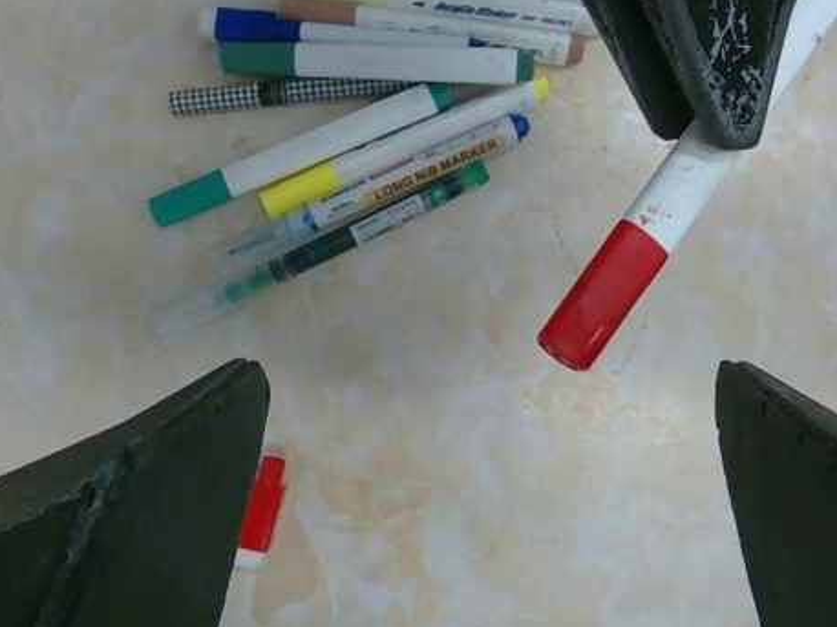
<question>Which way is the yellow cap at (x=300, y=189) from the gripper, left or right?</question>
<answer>left</answer>
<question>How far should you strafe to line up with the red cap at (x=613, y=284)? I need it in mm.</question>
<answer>25 mm to the right</answer>
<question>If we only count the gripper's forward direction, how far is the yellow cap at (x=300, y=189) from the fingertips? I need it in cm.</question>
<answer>14.3 cm</answer>
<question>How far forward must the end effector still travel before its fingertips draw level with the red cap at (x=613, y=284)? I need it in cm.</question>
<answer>2.0 cm</answer>
